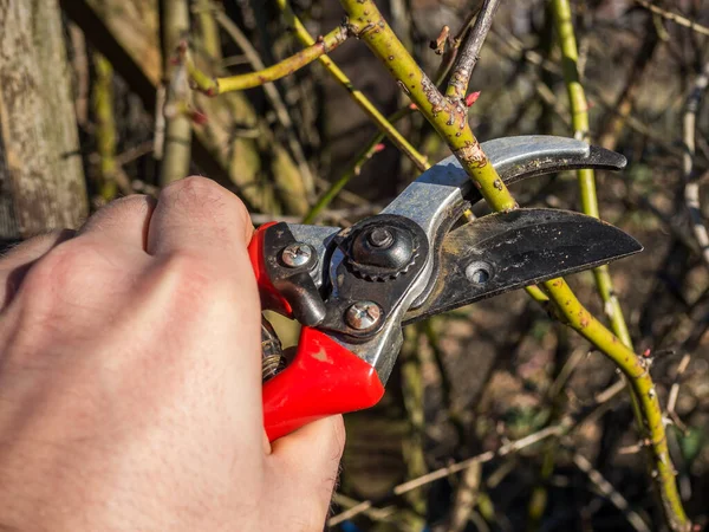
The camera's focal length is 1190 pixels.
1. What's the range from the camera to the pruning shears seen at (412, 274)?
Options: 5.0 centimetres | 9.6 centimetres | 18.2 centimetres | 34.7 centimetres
34.7 centimetres
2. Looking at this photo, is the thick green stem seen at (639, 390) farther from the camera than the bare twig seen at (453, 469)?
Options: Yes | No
No
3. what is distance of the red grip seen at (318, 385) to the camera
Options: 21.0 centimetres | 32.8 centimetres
32.8 centimetres
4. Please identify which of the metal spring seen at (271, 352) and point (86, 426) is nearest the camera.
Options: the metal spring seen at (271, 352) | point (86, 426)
point (86, 426)
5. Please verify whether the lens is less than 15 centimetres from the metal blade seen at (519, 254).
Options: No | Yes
No
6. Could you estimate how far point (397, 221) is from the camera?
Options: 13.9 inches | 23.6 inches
13.9 inches
